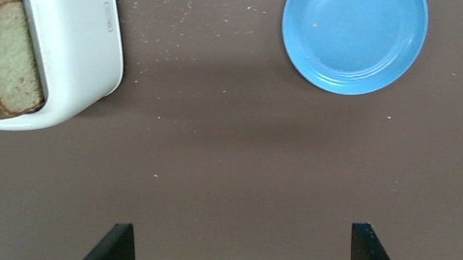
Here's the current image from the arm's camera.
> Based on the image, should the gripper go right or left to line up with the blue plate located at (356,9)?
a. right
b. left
a
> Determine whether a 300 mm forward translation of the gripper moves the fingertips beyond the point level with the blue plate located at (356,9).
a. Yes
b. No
b
